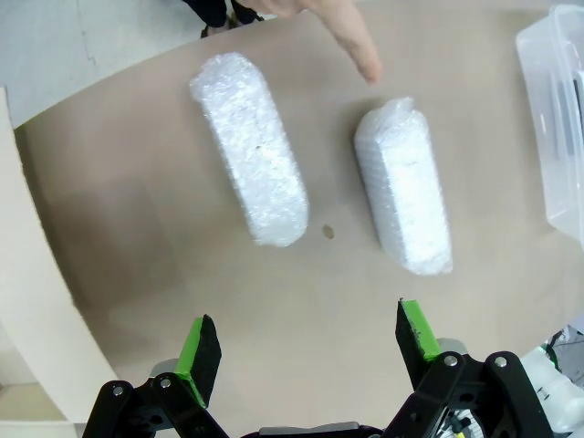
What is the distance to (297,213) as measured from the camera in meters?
0.28

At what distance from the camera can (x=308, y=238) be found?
0.36 metres

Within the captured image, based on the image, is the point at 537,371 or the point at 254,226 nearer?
the point at 254,226

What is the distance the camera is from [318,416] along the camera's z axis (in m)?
0.43

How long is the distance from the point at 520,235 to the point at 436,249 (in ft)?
0.71

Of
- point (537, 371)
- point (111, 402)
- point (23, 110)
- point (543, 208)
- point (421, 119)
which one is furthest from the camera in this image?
point (23, 110)

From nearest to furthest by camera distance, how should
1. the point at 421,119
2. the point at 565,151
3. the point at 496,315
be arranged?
the point at 421,119 < the point at 565,151 < the point at 496,315

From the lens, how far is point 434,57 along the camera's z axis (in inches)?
13.06

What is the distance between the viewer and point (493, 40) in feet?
1.09

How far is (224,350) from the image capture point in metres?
0.38

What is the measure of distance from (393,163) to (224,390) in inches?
13.83

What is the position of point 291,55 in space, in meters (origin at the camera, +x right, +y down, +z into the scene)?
(0.000, -0.176, 0.316)

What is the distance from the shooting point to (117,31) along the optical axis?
3.348 ft

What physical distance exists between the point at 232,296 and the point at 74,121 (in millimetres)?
272

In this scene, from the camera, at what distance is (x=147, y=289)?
355 millimetres

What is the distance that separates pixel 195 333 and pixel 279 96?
0.27 m

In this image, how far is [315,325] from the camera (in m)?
0.39

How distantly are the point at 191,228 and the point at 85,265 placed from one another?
145 mm

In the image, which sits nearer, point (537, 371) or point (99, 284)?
point (99, 284)

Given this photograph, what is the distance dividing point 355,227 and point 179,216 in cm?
19.4

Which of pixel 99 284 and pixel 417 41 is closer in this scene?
pixel 417 41

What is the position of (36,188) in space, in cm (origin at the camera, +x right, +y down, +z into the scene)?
(-30.5, -4.1, 31.1)

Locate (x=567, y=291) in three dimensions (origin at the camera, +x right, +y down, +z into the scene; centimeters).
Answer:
(50.7, 12.6, 44.5)
